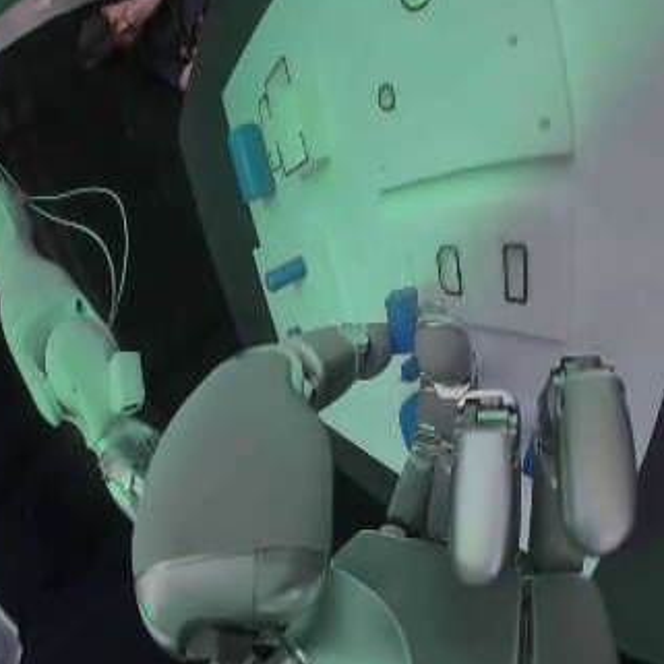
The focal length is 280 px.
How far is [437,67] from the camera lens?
0.347 feet

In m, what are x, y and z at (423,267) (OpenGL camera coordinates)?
(0.053, 0.031, -0.159)

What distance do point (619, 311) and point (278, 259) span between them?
0.305m

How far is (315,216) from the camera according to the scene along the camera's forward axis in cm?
23.4

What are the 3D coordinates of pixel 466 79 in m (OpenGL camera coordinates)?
(0.055, 0.092, -0.098)

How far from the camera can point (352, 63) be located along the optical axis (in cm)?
14.2

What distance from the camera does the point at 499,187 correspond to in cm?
10.9

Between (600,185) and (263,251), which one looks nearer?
(600,185)

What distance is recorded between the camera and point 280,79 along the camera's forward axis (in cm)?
17.9

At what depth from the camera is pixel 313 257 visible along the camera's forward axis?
25.5 centimetres

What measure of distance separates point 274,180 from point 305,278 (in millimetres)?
85

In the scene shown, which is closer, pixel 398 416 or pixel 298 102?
pixel 298 102

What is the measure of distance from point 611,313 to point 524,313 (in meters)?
0.043

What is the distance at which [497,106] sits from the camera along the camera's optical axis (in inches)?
3.63

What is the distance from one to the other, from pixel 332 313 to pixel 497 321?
0.158 m

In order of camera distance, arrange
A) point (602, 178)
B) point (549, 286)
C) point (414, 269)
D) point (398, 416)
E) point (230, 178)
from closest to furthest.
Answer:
1. point (602, 178)
2. point (549, 286)
3. point (414, 269)
4. point (398, 416)
5. point (230, 178)

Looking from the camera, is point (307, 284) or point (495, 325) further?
point (307, 284)

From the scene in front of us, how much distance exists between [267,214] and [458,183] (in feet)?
0.744

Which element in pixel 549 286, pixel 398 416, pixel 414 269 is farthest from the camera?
pixel 398 416

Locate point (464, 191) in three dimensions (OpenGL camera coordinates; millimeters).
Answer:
(64, 58, -125)

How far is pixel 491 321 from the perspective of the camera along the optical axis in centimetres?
13.2

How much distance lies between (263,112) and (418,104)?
0.513 ft

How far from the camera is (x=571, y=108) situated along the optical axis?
0.072 m
